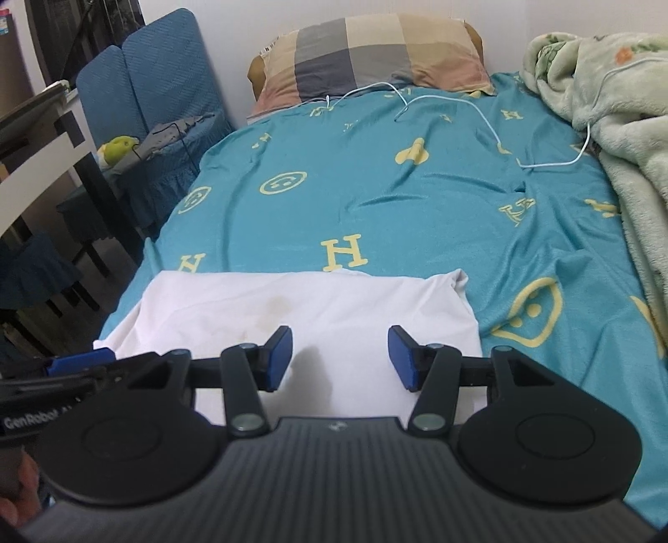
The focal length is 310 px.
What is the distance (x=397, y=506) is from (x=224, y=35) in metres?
1.382

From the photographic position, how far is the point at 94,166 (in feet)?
1.936

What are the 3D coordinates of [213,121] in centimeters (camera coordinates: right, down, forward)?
(-44.9, -49.4, 96.2)

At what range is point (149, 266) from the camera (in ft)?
1.276

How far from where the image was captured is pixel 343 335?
211mm

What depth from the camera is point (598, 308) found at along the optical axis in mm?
196

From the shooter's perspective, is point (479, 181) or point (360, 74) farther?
point (360, 74)

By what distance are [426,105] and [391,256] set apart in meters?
0.481

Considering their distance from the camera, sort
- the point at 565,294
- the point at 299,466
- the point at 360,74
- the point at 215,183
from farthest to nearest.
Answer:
the point at 360,74, the point at 215,183, the point at 565,294, the point at 299,466

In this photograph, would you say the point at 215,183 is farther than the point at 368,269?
Yes

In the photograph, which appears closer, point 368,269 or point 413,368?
point 413,368

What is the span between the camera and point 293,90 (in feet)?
2.648

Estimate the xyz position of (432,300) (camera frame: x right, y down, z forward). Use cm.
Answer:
(6.3, 2.7, 20.7)

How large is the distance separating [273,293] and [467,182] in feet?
0.895

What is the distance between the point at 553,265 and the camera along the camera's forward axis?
201 millimetres

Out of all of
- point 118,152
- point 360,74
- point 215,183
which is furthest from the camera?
point 118,152

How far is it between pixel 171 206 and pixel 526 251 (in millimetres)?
1061

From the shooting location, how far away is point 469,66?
0.714 metres

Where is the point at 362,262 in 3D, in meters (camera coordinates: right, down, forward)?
(0.020, 0.001, 0.290)

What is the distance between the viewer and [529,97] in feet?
1.881

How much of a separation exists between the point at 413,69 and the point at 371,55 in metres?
0.134

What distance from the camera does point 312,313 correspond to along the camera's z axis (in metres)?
0.230
